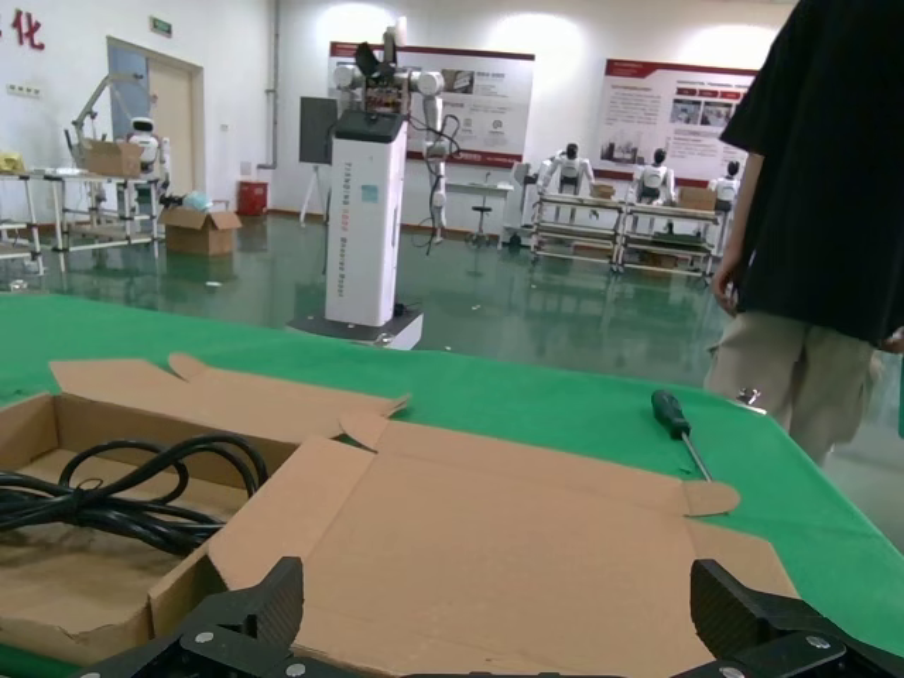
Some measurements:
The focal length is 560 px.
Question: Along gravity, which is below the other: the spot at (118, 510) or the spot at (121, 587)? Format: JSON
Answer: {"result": "spot at (121, 587)"}

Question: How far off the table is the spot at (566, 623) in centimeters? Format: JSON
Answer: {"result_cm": 4.5}

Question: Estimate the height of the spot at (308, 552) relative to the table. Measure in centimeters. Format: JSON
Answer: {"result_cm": 5.1}

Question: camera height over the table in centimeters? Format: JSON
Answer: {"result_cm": 26.9}

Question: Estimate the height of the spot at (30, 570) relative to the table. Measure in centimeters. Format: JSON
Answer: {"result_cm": 0.0}

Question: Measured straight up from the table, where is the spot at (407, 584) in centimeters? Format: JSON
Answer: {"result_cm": 4.8}

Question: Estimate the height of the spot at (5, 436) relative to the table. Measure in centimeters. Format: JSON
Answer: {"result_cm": 3.3}

